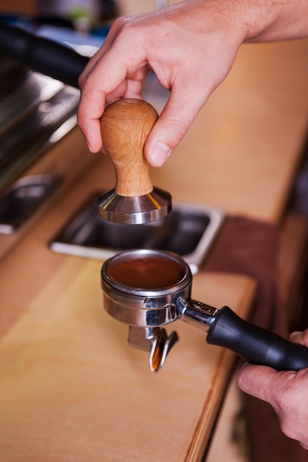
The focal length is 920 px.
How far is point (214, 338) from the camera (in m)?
0.734
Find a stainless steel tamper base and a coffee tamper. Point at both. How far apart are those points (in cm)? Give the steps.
Stainless steel tamper base: at (134, 207), depth ≈ 71.9 cm
Coffee tamper: at (131, 165), depth ≈ 72.1 cm
Offset in the image plane ≈ 3.2 cm
Depth offset = 72.1 − 71.9 = 0.2 cm
Straight-line distance = √(offset in the image plane² + depth offset²) = √(3.2² + 0.2²) = 3.2 cm
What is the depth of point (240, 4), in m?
0.824
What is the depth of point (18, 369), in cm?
83.7
